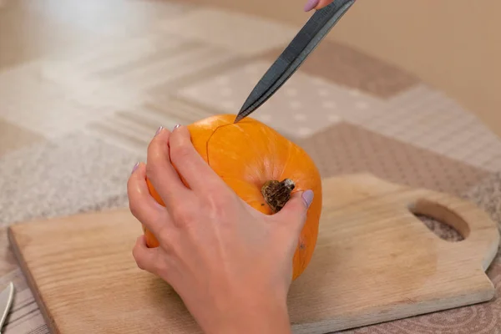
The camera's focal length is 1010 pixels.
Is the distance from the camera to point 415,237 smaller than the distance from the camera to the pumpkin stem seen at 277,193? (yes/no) No.
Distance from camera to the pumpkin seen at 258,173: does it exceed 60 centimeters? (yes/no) Yes.
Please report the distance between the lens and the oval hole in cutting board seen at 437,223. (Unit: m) Around 1.029 meters.
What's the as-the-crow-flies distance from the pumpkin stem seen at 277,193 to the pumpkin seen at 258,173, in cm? Around 3.0 centimeters.
